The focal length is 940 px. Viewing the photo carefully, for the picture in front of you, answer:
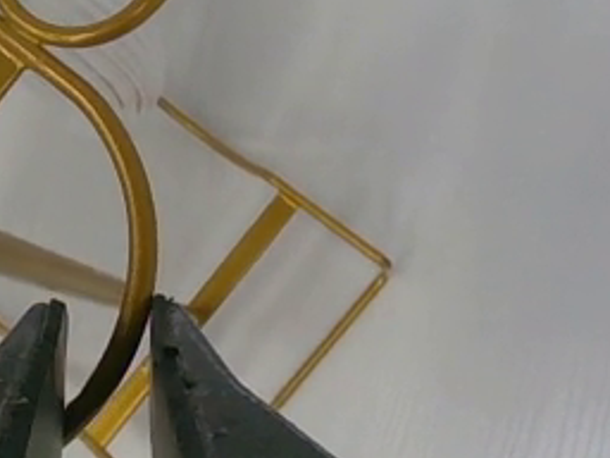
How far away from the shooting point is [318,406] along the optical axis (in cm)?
46.6

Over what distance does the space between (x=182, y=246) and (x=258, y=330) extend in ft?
0.190

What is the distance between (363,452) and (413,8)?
222 mm

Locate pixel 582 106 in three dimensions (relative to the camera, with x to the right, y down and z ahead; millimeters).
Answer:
(130, -59, 476)

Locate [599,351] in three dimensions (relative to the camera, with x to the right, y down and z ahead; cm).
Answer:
(13.1, 5.6, 46.0)

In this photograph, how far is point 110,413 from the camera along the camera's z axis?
471mm

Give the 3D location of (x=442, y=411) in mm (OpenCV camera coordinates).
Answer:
(62, 85, 461)

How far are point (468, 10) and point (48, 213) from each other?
9.48 inches

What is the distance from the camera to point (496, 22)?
485 mm

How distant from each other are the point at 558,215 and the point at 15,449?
0.411 metres

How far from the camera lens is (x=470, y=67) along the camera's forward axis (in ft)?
1.585

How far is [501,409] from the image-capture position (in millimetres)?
460

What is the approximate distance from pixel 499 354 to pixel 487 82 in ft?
0.433

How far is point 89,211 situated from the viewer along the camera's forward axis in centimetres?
49.0

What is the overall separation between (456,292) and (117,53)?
8.49 inches

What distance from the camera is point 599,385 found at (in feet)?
1.501

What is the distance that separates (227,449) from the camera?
0.089 meters

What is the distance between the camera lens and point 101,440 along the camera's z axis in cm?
46.9
